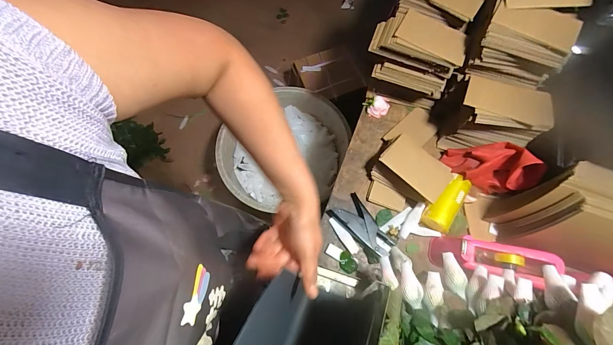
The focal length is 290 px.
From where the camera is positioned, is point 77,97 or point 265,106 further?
point 265,106

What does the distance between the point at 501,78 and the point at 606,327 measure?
18.00 inches

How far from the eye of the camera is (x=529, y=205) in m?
0.527

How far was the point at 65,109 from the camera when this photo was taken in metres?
0.182

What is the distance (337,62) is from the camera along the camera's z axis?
1351 mm

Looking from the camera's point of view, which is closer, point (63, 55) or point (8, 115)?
point (8, 115)

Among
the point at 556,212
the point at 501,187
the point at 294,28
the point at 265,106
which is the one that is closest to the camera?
the point at 265,106

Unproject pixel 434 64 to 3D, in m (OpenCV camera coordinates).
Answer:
(0.262, -0.220, 0.591)

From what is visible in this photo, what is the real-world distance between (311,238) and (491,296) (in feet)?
0.894

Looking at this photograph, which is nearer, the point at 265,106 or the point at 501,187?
the point at 265,106

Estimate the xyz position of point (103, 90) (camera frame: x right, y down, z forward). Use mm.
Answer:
(-149, -61, 213)

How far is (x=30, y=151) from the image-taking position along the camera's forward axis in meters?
0.168

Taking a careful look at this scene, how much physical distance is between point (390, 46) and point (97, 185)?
570 millimetres

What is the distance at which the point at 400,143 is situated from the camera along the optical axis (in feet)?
2.019

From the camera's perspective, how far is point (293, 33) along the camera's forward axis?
1.951 m

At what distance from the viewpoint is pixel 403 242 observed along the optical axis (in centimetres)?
63.5

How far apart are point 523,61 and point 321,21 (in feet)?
5.348

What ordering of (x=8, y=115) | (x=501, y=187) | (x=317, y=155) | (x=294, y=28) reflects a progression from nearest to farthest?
(x=8, y=115) < (x=501, y=187) < (x=317, y=155) < (x=294, y=28)

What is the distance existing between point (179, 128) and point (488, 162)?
5.013 ft

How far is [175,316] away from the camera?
9.01 inches

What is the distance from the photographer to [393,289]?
1.491 ft

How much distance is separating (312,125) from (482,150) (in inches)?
32.55

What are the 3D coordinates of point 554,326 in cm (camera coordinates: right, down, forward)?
(29.4, 18.2, 34.2)
